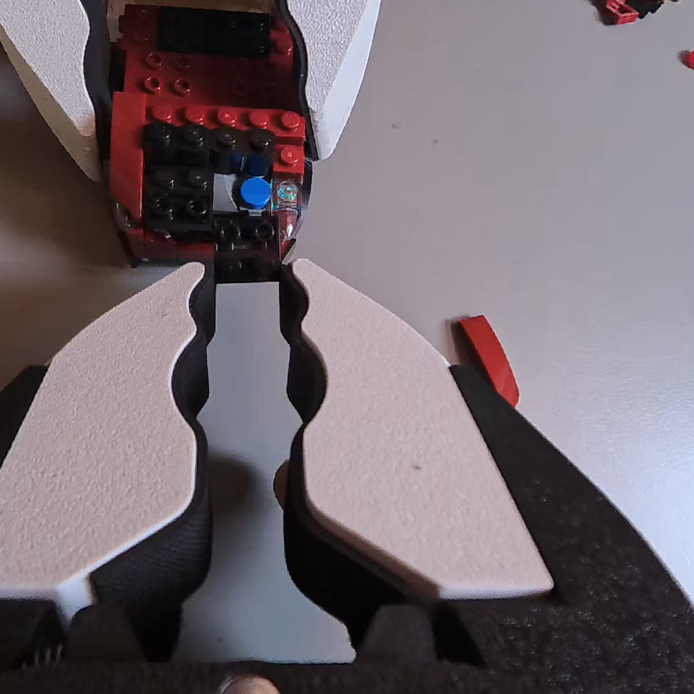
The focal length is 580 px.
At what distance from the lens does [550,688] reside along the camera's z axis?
0.061m

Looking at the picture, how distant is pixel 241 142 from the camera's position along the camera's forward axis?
0.139 metres

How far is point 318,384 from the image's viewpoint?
0.307ft

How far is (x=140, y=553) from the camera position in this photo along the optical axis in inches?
2.59

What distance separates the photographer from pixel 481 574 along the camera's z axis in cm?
7.0

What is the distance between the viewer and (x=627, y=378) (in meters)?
0.191

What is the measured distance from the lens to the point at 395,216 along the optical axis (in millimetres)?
186

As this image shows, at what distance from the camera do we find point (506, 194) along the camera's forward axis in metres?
0.198

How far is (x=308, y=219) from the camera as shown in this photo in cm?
17.8
